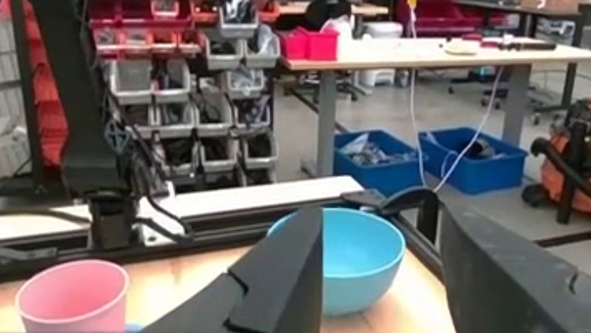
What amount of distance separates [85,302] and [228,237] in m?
0.25

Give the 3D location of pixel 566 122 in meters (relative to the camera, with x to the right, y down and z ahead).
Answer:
(1.284, -0.208, 2.462)

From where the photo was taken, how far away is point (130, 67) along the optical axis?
2103 millimetres

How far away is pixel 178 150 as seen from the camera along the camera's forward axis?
7.631ft

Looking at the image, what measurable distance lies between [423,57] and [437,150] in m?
0.63

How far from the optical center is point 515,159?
2.75m

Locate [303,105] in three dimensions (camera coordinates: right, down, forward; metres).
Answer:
(0.068, -0.471, 4.134)

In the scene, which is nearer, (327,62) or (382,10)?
(327,62)

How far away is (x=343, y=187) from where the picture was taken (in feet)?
2.82

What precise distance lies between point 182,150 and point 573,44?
8.869 feet

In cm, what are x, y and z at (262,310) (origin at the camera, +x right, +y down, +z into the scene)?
(-0.4, 1.7, 6.5)

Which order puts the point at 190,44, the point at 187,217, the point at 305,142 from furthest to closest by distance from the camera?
1. the point at 305,142
2. the point at 190,44
3. the point at 187,217

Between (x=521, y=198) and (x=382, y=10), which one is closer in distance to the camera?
(x=521, y=198)

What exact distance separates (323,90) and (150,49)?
2.728 ft

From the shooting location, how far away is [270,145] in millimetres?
2461

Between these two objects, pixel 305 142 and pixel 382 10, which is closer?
pixel 305 142

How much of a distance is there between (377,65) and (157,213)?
1701mm

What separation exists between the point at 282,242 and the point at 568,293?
4.1 cm

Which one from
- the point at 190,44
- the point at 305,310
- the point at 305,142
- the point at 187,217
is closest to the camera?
the point at 305,310

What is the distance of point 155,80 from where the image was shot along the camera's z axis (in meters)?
2.17

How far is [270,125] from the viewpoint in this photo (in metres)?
2.39

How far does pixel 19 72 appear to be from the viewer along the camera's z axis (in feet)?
7.99

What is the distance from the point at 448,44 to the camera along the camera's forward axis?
270.6cm
